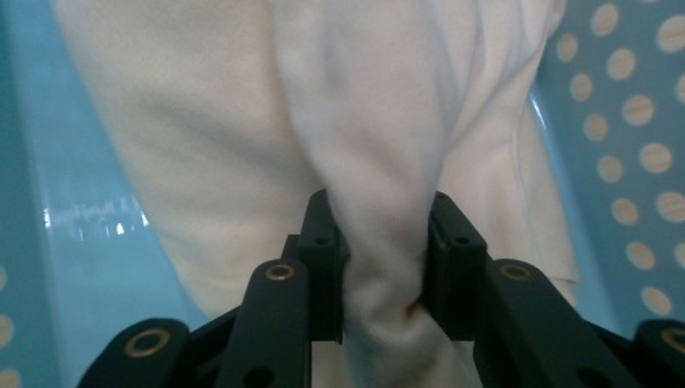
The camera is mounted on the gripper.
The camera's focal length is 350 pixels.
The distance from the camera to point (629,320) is 0.125 m.
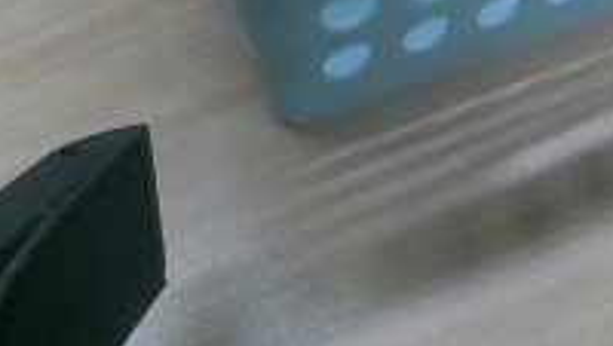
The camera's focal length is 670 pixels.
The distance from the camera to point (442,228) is 0.126 m.
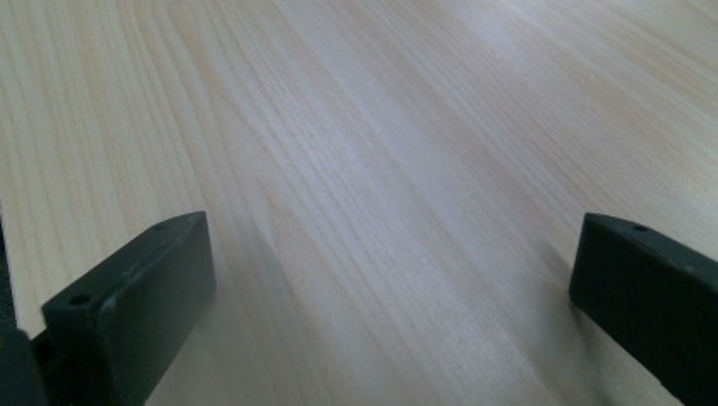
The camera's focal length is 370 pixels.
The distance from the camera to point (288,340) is 0.092 m.
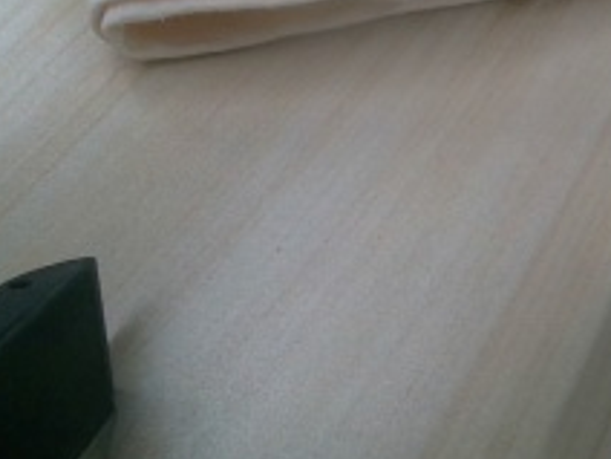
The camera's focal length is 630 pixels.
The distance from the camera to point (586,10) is 0.131 m.
